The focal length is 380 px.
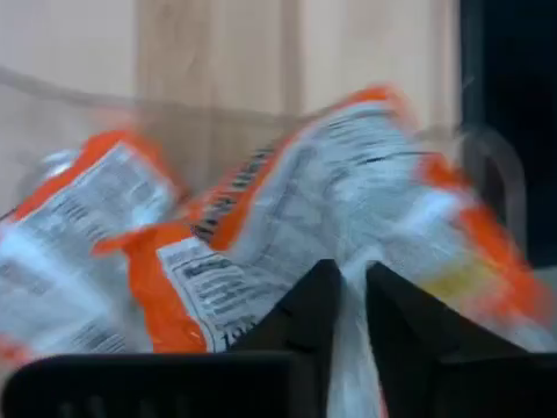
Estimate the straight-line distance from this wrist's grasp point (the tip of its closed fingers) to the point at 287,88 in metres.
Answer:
0.211

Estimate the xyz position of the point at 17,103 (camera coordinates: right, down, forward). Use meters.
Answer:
(-0.170, -0.069, 0.263)

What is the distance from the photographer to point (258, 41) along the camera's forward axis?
0.288m

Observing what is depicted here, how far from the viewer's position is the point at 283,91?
0.286 metres

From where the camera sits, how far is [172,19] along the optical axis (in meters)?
0.286

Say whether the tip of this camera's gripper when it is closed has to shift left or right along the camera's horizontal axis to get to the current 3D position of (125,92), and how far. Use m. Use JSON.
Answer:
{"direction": "left", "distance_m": 0.129}

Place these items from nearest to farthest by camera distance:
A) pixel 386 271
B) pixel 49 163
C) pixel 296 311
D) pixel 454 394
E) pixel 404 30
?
1. pixel 454 394
2. pixel 296 311
3. pixel 386 271
4. pixel 49 163
5. pixel 404 30

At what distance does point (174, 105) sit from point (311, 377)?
254mm

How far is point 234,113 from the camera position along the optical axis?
10.88 inches

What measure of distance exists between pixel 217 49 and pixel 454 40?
0.205m

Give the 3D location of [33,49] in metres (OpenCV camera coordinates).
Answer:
(-0.163, -0.106, 0.266)

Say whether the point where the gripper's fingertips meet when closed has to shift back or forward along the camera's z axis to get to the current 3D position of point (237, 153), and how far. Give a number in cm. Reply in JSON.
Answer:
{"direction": "forward", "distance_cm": 17.6}

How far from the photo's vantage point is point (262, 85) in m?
0.283

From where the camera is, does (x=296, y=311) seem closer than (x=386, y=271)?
Yes

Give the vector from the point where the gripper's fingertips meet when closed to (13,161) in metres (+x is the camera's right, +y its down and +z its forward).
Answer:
(-0.193, -0.051, 0.153)

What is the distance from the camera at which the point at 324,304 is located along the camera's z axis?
0.250 ft

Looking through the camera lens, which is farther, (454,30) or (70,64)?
(454,30)

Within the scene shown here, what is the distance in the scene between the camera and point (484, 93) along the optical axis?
1.053 ft

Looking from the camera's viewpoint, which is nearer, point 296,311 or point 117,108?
point 296,311

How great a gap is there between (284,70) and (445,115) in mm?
142

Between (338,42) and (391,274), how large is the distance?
0.247 m

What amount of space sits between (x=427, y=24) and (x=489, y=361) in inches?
13.23

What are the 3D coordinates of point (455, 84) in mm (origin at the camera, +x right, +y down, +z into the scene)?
(155, -109, 315)

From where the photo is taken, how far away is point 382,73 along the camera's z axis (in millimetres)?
297

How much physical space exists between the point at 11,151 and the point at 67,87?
5.5cm

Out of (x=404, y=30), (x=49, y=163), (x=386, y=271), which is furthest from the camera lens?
(x=404, y=30)

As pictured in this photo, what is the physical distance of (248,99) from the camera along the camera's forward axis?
28.0 centimetres
